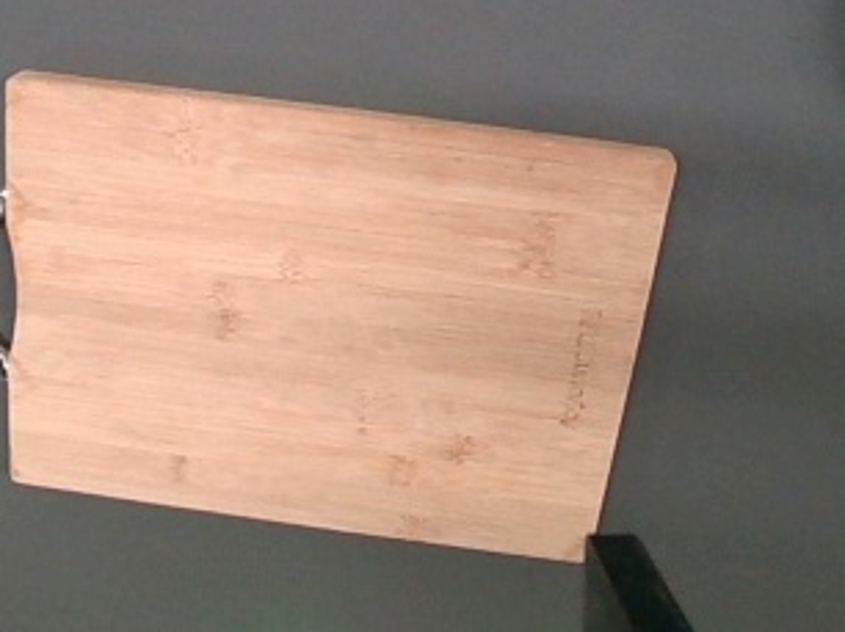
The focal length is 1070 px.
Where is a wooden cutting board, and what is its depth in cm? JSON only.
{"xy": [313, 316], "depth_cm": 55.4}
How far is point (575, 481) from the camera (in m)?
0.575
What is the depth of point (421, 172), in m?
0.523
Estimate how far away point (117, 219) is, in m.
0.546
